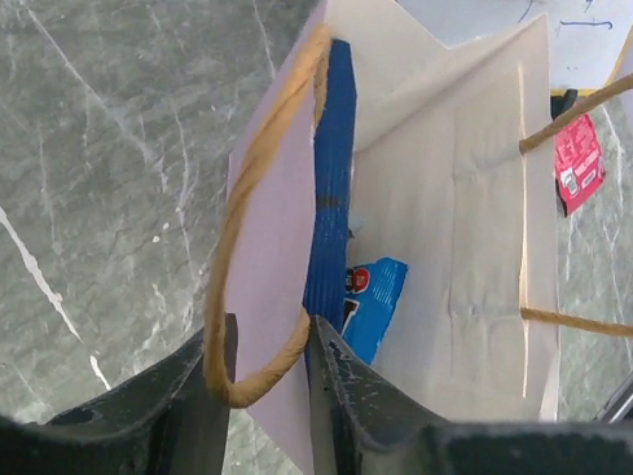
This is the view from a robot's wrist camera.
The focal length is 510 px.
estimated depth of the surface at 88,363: 0.288 m.
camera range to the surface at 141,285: 0.308 m.
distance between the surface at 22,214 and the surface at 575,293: 0.493 m.
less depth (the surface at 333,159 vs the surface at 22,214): The surface at 333,159.
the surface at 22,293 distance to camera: 0.275 m.
